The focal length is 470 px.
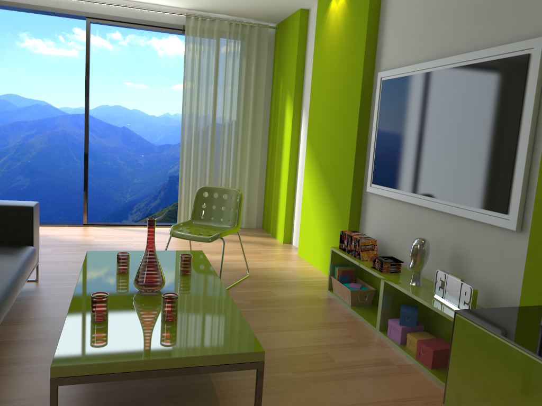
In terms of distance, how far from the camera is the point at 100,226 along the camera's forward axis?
5.71 meters

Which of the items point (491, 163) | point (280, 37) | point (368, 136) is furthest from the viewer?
point (280, 37)

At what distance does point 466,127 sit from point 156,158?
32.7ft

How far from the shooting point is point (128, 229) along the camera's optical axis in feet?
18.6

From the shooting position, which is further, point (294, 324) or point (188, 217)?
point (188, 217)

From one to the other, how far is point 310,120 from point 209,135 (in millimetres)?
1554

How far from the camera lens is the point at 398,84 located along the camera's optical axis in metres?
3.37

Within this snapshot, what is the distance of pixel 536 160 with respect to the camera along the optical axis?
7.41ft

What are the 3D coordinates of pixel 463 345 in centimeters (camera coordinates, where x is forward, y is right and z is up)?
(183, 75, -56)

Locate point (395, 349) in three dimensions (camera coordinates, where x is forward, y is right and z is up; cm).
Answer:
(284, 75, -89)

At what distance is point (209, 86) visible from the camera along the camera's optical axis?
574 centimetres

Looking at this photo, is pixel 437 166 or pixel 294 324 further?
pixel 294 324

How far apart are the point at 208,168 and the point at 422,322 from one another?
3547 millimetres

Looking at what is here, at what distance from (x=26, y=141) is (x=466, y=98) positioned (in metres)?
10.5

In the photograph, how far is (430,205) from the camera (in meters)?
2.98

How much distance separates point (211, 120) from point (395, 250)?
3181mm

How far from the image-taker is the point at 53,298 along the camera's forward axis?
327 centimetres

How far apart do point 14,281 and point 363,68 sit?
2.87 m

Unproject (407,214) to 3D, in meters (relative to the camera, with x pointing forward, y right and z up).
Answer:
(3.28, 0.95, -0.08)

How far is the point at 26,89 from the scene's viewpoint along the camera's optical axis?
1054cm

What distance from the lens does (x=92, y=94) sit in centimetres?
1114

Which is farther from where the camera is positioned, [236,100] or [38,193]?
[38,193]

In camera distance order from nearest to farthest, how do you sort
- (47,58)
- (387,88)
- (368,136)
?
(387,88) → (368,136) → (47,58)
